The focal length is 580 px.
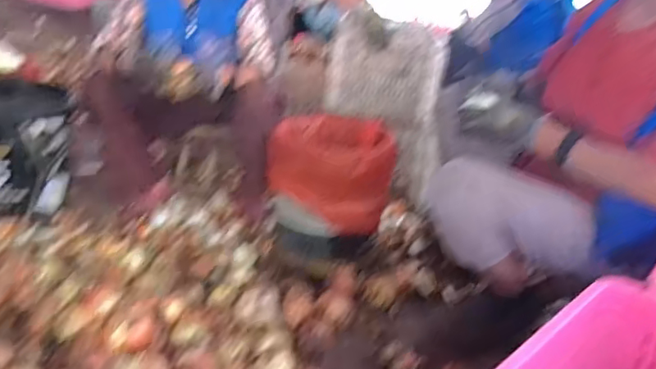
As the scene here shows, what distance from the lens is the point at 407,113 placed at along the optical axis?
187.3 cm

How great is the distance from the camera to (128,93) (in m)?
1.588

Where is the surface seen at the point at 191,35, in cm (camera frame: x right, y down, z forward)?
(-40.6, -44.2, 171.1)

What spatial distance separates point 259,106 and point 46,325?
78.4 cm

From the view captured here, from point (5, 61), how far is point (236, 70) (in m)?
0.794

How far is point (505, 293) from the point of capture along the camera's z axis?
1.253 meters

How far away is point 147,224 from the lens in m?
1.597

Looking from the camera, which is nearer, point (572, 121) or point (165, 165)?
point (572, 121)

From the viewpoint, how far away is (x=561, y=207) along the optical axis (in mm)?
1097

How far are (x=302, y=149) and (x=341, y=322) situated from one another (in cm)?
43.5

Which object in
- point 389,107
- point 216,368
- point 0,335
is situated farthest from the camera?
point 389,107

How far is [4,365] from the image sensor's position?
3.564 feet

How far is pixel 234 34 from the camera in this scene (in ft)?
5.652

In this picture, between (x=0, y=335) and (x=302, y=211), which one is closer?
(x=0, y=335)

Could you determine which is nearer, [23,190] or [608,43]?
[608,43]

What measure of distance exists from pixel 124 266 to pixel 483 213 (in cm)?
82.4

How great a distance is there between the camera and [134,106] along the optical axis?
5.238ft

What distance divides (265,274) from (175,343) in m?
0.395

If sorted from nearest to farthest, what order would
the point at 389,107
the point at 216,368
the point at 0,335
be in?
the point at 216,368, the point at 0,335, the point at 389,107

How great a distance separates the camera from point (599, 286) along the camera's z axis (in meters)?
0.727

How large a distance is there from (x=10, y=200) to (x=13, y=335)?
51.3 centimetres

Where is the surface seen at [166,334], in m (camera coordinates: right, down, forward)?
(-0.310, 0.287, 1.103)

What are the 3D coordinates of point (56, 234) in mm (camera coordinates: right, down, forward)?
(-709, 132, 1507)
